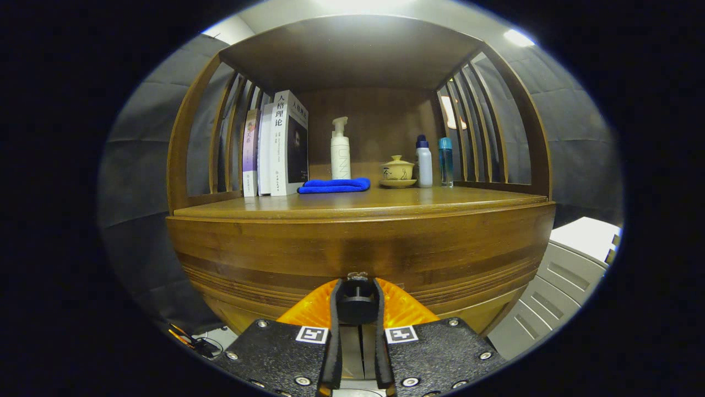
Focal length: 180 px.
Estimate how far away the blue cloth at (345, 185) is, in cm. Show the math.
Physical span ≈ 13.8 cm
Opposite edges: (300, 187), (370, 184)
Span in pixels = √((370 - 300)² + (187 - 184)²) = 70 px
Depth = focal length · physical span / span in pixels = 180 · 13.8 / 70 = 35.5 cm
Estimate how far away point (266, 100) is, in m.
0.41
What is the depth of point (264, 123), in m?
0.31
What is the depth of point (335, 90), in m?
0.44
